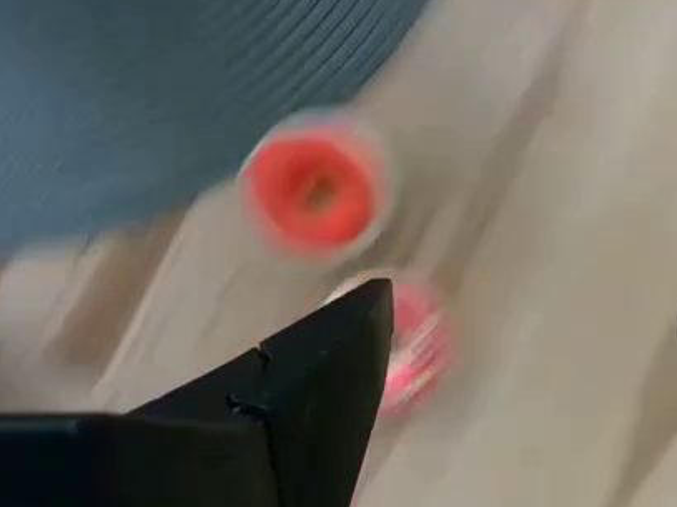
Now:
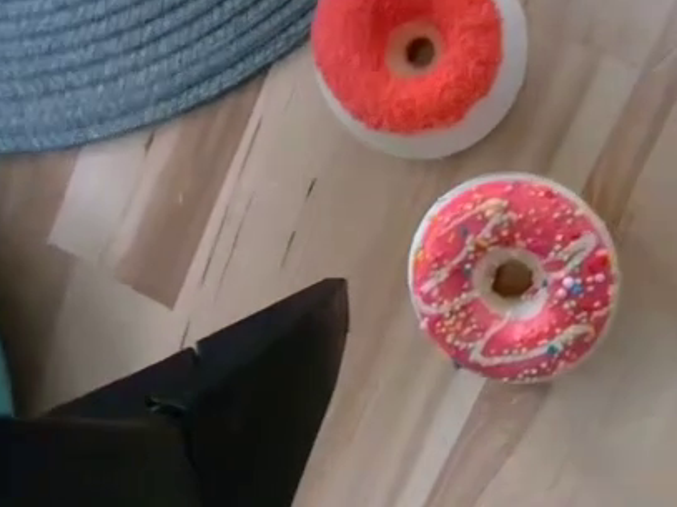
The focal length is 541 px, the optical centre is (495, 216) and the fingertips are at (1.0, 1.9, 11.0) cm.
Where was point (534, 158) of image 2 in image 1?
[395, 261]
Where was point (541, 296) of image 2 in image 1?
[403, 356]
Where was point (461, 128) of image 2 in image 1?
[350, 247]
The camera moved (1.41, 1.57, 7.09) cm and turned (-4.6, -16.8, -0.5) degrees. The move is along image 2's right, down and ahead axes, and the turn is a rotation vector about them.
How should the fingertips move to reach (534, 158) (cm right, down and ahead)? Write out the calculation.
Match in image 1: (395, 261)
Lens distortion: small
With the camera's turn undone = (395, 261) rotated by (4.6, 16.8, 0.5) degrees = (555, 217)
Disparity in y = 217 - 158 = 59 px
Pixels from centre = 217 - 216 = 1 px
Depth = (focal length · move down - pixels from centre · move ahead) / disparity = (541 · 1.57 - 1 · 7.09) / 59 = (849.37 - 7.09) / 59 = 842.28 / 59 = 14.3 cm
Right of the camera = (x - centre x) · depth / focal length = (534 - 495) · 14.3 / 541 = 1.0 cm
Down from the camera = (y - centre y) · depth / focal length = (158 - 216) · 14.3 / 541 = -1.5 cm
Offset = (right, down, depth) - fingertips = (1.0, -1.5, 14.3) - (1.0, 1.9, 11.0) = (0.0, -3.4, 3.3) cm
If I closed now, would that point be between the fingertips? no
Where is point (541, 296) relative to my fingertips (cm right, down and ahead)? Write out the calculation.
Match in image 1: (403, 356)
Lens distortion: small
With the camera's turn undone = (403, 356) rotated by (4.6, 16.8, 0.5) degrees = (562, 309)
Disparity in x = 562 - 541 = 21 px
Pixels from centre = 562 - 495 = 67 px
Depth = (focal length · move right - pixels from centre · move ahead) / disparity = (541 · 1.41 - 67 · 7.09) / 21 = (762.81 - 475.03) / 21 = 287.78 / 21 = 13.7 cm
Right of the camera = (x - centre x) · depth / focal length = (541 - 495) · 13.7 / 541 = 1.2 cm
Down from the camera = (y - centre y) · depth / focal length = (296 - 216) · 13.7 / 541 = 2.0 cm
Offset = (right, down, depth) - fingertips = (1.2, 2.0, 13.7) - (1.0, 1.9, 11.0) = (0.2, 0.1, 2.7) cm
If I closed now, would that point be between the fingertips? no
